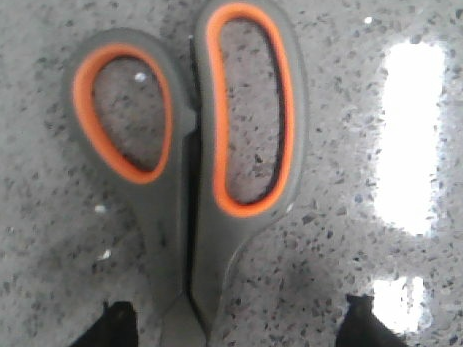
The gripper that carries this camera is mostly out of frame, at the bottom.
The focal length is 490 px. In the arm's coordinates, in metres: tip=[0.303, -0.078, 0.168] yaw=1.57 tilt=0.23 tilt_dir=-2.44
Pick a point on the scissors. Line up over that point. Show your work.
Scissors: at (185, 199)
Spot straight below the gripper: (259, 265)
Offset right in the picture ≈ -0.025 m
Offset up in the picture ≈ 0.023 m
Picture right, in the arm's axes = (cos(yaw), sin(yaw)) = (cos(1.57), sin(1.57)) = (0.001, 1.000)
Picture up, in the arm's axes = (-sin(yaw), cos(yaw)) = (-1.000, 0.001)
Move = offset right × picture right + offset up × picture up = -0.025 × (0.001, 1.000) + 0.023 × (-1.000, 0.001) = (-0.023, -0.025) m
Goal = tip + move = (0.303, -0.078) + (-0.023, -0.025) = (0.280, -0.103) m
Distance to move = √((-0.023)² + (-0.025)²) = 0.034 m
Lined up already (within 0.02 m)? 0.034 ≥ 0.02, so no
